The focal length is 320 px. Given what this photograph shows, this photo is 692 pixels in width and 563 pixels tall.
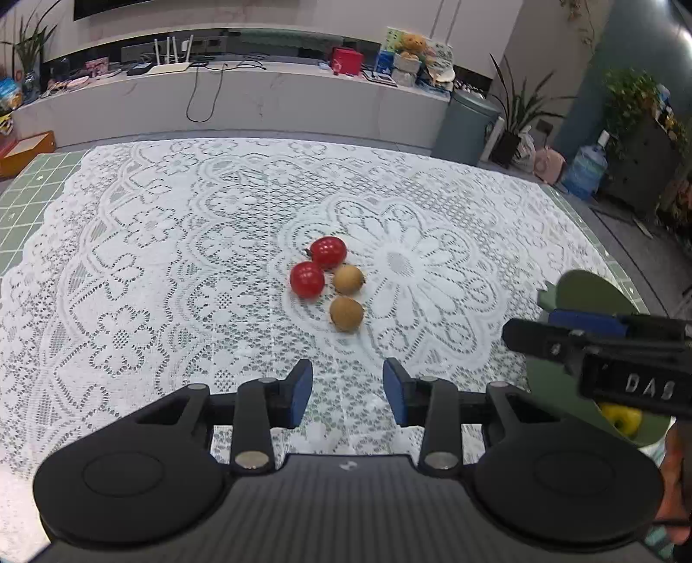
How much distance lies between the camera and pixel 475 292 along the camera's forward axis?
337 millimetres

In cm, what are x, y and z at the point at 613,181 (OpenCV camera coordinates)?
(224.5, -91.1, 192.1)

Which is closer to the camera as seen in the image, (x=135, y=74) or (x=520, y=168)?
(x=135, y=74)

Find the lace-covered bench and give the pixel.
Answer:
[130, 260]

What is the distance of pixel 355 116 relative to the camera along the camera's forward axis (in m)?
1.430

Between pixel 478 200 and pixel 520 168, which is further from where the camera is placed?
pixel 520 168

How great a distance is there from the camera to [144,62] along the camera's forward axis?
1086 millimetres

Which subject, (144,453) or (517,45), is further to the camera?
(517,45)

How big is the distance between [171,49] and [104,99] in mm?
407

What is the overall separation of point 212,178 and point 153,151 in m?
0.144

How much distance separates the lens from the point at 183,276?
26.9 centimetres

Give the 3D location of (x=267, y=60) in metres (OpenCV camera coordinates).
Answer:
(-0.414, -1.171, 1.319)

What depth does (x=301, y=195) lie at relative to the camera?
0.385 m

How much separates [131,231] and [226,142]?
233 mm

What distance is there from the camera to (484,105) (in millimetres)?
1237

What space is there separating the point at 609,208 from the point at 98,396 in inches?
128.02

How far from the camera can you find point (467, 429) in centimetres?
23.0

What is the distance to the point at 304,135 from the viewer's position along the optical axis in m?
1.425
